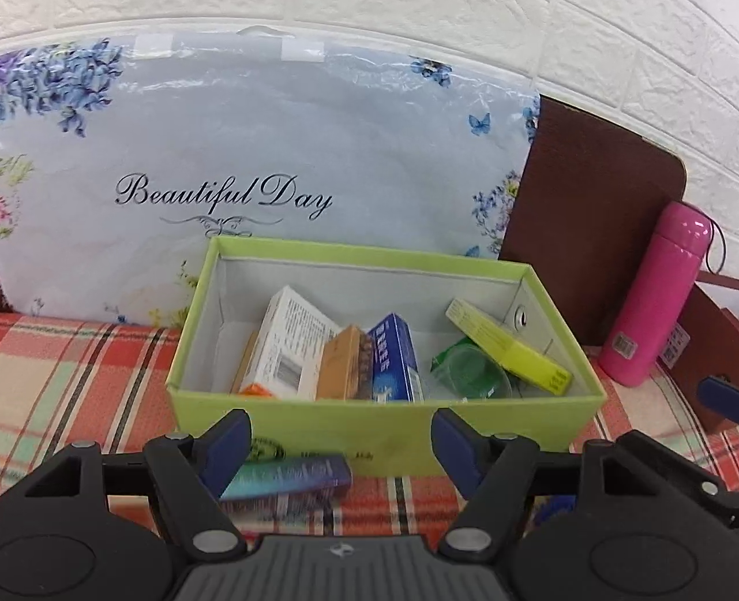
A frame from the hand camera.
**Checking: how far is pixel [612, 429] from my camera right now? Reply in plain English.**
35.0 cm or so.

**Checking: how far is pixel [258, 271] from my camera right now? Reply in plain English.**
34.8 cm or so.

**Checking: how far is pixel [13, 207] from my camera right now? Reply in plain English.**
27.1 cm or so.

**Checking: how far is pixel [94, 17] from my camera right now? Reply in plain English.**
22.2 cm or so.

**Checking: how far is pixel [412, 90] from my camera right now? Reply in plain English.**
28.3 cm or so.

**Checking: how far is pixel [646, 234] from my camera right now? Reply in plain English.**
38.7 cm or so.

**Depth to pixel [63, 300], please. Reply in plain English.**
Estimated at 33.9 cm.

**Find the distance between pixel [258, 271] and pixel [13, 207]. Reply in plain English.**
My estimate is 23.6 cm.

